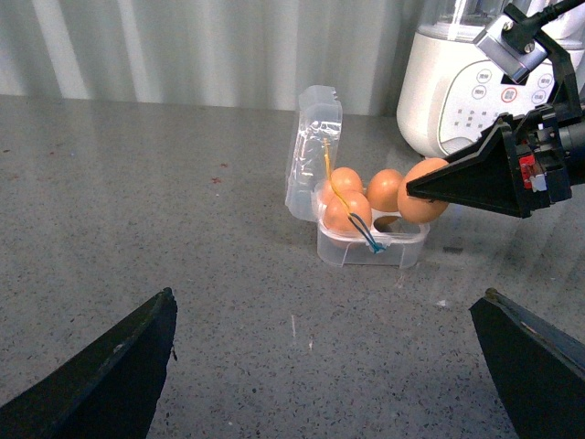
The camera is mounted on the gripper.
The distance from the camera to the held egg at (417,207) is 30.4 cm.
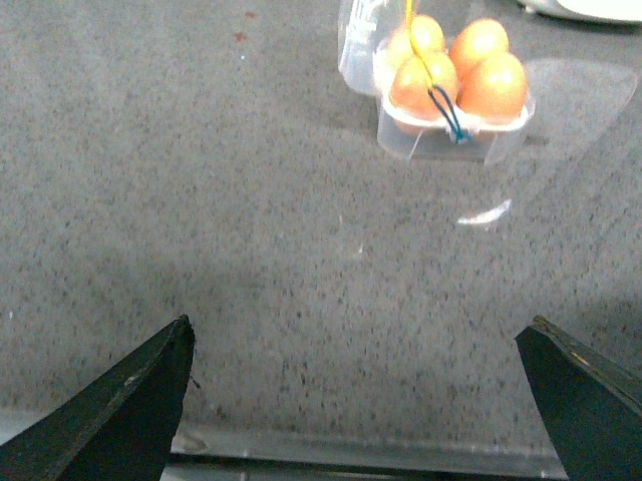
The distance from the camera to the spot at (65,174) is 25.0 cm.
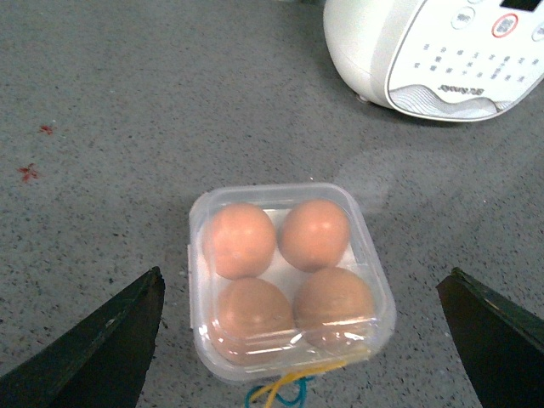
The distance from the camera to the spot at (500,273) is 26.2 cm.
